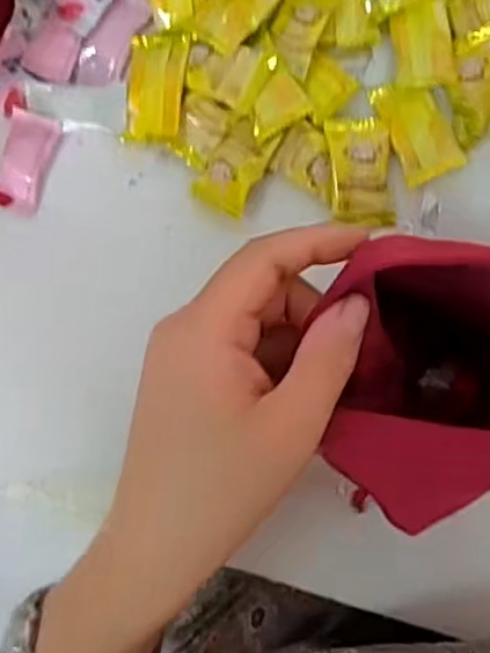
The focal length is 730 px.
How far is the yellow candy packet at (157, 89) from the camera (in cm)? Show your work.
Edges: (164, 32), (149, 145)
Physical size ≈ 5.9 cm
Size in the image = √((164 − 149)² + (145 − 32)²) = 114 px
Depth = focal length × physical size / size in the image = 730 × 5.9 / 114 = 37.8 cm
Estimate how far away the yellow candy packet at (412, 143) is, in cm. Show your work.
Edges: (390, 84), (433, 183)
Physical size ≈ 5.6 cm
Size in the image = √((433 − 390)² + (183 − 84)²) = 108 px
Depth = focal length × physical size / size in the image = 730 × 5.6 / 108 = 37.9 cm
